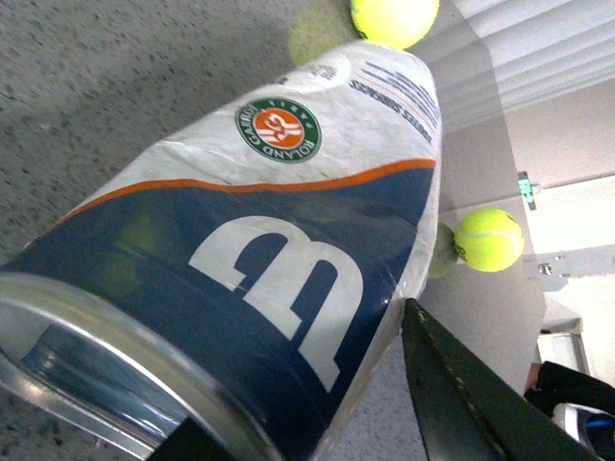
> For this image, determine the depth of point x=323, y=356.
7.5 cm
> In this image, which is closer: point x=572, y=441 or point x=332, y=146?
point x=572, y=441
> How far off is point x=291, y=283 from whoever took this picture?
7.8 cm
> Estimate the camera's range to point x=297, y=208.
9.5 cm
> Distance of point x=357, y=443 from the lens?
20.8 cm
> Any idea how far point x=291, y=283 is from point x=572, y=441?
5.3 cm
